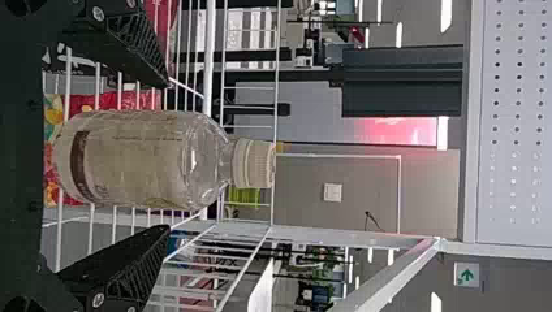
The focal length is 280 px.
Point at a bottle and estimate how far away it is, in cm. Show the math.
Pixel: (142, 159)
Opposite edges: (53, 156), (272, 163)
Size in the image = sqrt((272 - 53)^2 + (163 - 156)^2) = 219 px
Real size: about 12.7 cm
Distance from the camera = focal length * real size / size in the image = 280 * 12.7 / 219 = 16.2 cm
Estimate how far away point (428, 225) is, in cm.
187.7
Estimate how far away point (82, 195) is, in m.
0.169
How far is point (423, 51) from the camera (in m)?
1.266
